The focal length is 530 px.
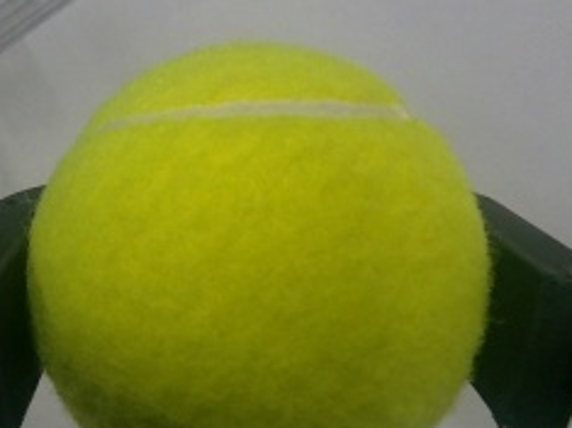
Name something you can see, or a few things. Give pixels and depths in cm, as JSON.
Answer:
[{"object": "ball", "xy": [259, 271], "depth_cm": 5.8}]

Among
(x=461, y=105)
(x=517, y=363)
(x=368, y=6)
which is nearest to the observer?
(x=517, y=363)

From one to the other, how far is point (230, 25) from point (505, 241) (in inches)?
7.23

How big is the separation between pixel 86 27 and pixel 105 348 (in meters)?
0.24

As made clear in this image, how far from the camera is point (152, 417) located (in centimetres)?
6.0

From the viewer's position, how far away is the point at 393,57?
0.716ft

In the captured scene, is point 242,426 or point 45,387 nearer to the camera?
point 242,426

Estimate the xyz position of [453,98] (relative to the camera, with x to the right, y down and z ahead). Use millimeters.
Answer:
(60, -42, 207)

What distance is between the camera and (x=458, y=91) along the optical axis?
0.21 meters

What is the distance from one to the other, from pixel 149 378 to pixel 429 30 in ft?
0.65

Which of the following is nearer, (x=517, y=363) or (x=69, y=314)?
(x=69, y=314)

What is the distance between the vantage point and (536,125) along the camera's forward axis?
0.20 m

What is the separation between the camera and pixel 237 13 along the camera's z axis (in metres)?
0.24

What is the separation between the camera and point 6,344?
0.07 metres

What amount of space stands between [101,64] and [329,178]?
0.700 ft

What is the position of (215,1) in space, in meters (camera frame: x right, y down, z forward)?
(-0.033, -0.099, 0.246)

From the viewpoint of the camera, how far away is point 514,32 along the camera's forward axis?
0.21 metres

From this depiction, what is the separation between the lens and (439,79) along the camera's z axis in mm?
212
